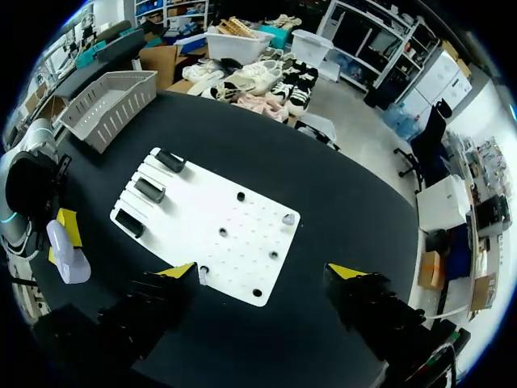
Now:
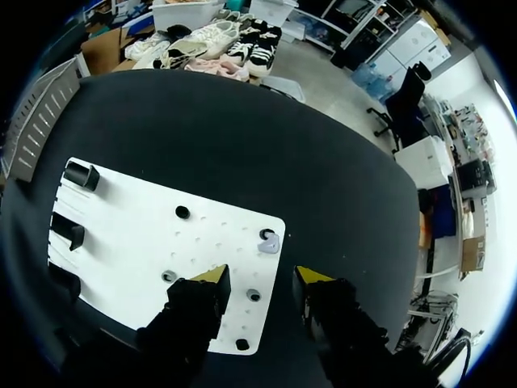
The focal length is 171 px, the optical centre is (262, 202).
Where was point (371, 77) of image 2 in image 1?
[400, 117]
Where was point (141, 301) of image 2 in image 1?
[195, 247]
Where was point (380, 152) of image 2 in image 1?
[382, 182]
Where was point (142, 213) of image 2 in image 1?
[213, 192]
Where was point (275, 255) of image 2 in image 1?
[291, 233]
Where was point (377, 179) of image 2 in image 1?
[376, 201]
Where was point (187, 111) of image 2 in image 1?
[246, 138]
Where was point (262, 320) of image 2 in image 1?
[275, 276]
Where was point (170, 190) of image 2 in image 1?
[233, 183]
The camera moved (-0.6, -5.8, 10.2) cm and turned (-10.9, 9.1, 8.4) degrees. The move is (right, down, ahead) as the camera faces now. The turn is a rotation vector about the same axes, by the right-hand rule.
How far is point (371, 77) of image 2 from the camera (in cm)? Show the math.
Match in image 1: (400, 117)
Lens distortion: too large to triangulate
Depth by eye ≈ 156.1 cm
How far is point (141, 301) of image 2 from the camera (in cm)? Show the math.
Match in image 1: (195, 247)
Lens distortion: too large to triangulate
Depth by eye ≈ 11.5 cm
